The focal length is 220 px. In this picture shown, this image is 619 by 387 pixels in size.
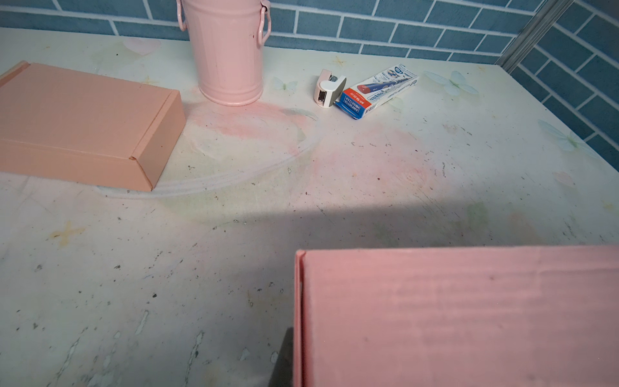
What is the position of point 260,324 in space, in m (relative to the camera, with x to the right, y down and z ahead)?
(-0.034, 0.088, 0.181)

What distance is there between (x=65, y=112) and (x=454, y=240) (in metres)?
0.426

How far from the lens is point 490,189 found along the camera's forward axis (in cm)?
31.5

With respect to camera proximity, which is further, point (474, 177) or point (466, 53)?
point (466, 53)

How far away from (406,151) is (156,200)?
1.087 feet

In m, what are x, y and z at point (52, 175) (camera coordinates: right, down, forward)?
(-0.239, -0.033, 0.208)

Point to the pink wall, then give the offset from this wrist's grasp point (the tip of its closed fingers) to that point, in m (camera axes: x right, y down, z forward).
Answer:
[452,318], offset (0.044, -0.023, -0.032)

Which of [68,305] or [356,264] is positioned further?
[68,305]

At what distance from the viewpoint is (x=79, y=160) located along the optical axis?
0.635ft

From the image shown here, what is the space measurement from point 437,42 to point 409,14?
117 millimetres

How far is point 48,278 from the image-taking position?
17.3 cm

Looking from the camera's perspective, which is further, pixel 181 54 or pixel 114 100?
pixel 181 54

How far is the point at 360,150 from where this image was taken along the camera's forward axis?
308 mm

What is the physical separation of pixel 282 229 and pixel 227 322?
9.2 centimetres

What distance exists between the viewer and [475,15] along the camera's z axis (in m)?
0.489

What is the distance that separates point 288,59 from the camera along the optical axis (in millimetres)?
399

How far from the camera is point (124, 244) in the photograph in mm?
196

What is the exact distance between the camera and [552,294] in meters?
0.067
